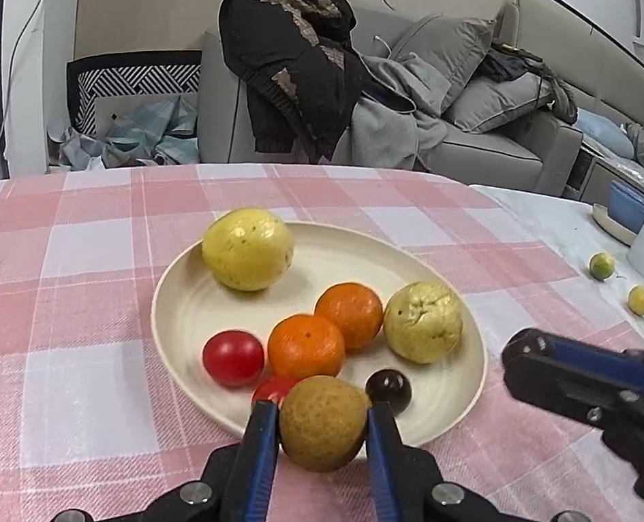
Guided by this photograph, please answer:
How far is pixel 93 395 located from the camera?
0.182 metres

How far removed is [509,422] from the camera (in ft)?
0.721

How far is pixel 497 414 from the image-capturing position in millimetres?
224

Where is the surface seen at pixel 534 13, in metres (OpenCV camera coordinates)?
(1.087, -1.324, 1.687)

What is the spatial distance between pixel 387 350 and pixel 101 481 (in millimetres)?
177

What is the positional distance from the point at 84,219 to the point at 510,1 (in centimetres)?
222.9

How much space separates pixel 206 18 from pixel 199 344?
5.039 ft

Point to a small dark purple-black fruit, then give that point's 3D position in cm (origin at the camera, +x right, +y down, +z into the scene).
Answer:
[389,389], at (3.4, 6.4, 20.0)

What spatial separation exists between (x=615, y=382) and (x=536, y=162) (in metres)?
1.479

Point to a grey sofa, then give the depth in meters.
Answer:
(494,157), 1.267 meters

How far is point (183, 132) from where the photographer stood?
1467mm

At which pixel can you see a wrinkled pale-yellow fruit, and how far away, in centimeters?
[423, 322], 21.8 centimeters

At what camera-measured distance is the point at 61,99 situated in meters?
1.103

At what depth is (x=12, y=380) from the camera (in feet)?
0.569

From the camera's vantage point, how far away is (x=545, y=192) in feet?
4.813

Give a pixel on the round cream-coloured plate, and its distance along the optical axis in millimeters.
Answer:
(459,386), 220 millimeters

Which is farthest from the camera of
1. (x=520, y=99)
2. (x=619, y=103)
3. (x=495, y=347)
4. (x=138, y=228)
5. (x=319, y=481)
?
(x=619, y=103)

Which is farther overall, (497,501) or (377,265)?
(377,265)

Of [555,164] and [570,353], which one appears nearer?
[570,353]

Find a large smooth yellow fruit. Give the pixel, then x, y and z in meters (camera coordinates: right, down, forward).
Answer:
(249, 250), at (-0.041, -0.007, 0.239)

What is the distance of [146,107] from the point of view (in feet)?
4.667

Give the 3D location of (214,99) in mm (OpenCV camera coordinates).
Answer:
(-322, -494, 1173)
